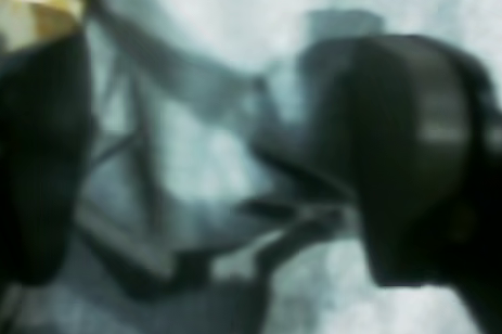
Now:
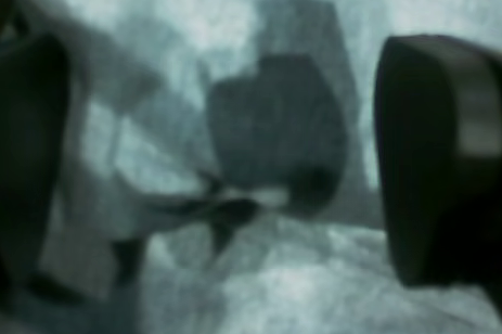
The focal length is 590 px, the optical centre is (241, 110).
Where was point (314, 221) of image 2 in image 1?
hidden
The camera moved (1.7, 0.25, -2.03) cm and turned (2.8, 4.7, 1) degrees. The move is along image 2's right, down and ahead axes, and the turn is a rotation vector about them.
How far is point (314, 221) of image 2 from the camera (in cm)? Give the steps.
In image 1: hidden, so can't triangulate
Estimated depth ≈ 14.9 cm
